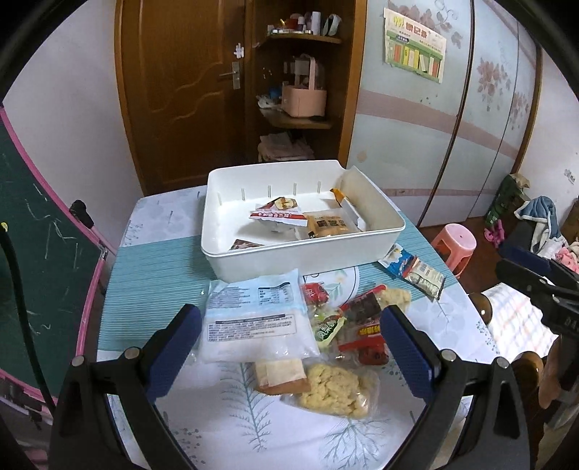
Question: Let me know the depth of pixel (172,170). Answer in cm. No need to be exact.
Answer: Roughly 141 cm

Question: What depth would a depth sensor at the camera report for pixel (410,404)? Answer in cm. No need to be exact.
Answer: Roughly 21 cm

Question: Need to know if pixel (266,252) is further from the camera than pixel (284,201). Write 1 for yes and 0 for no.
Answer: 0

Question: Please compute the straight-line distance between pixel (347,235) and pixel (266,252). Answer in cm. No need to be exact.
Answer: Roughly 11 cm

